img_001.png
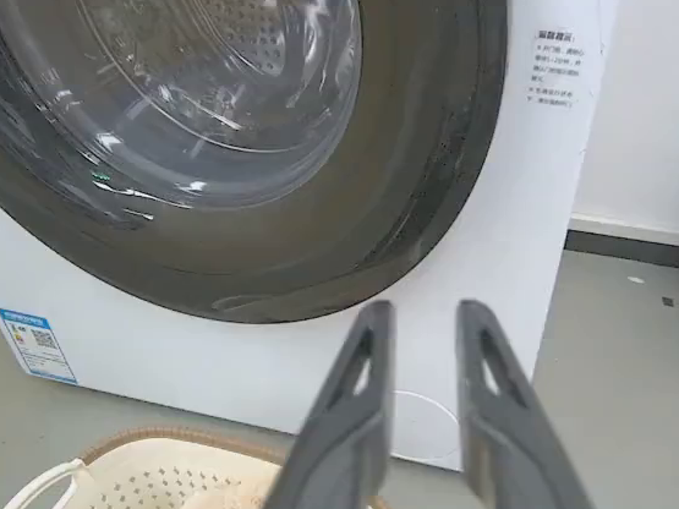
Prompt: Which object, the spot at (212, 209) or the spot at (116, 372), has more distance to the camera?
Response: The spot at (116, 372)

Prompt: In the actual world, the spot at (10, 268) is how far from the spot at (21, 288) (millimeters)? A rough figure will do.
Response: 26 millimeters

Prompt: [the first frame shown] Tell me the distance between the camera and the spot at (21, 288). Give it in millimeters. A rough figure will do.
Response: 694 millimeters

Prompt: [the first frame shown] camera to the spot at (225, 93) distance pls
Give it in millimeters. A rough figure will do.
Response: 521 millimeters

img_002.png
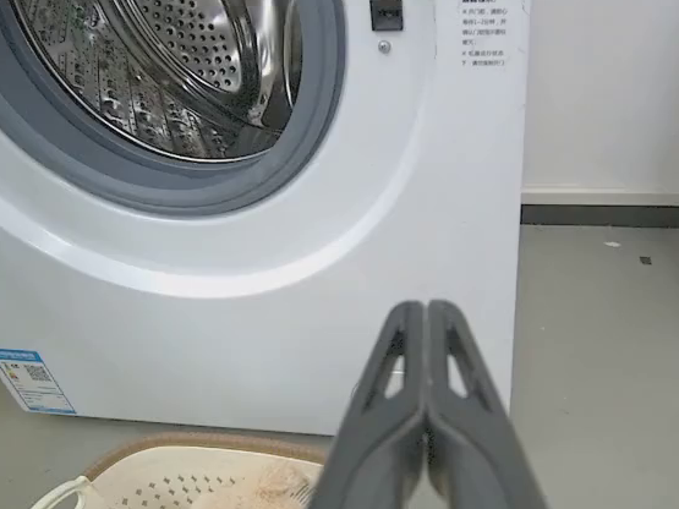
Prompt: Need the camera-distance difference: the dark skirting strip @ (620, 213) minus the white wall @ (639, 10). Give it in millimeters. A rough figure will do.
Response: 174 millimeters

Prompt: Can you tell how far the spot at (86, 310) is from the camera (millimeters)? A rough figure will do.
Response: 659 millimeters

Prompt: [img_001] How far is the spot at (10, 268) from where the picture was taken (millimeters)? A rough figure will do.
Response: 681 millimeters

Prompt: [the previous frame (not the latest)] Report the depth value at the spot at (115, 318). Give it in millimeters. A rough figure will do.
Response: 670 millimeters

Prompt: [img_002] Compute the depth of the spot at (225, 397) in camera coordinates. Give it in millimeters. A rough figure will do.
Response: 695 millimeters

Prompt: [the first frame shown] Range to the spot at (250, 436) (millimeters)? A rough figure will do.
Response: 718 millimeters

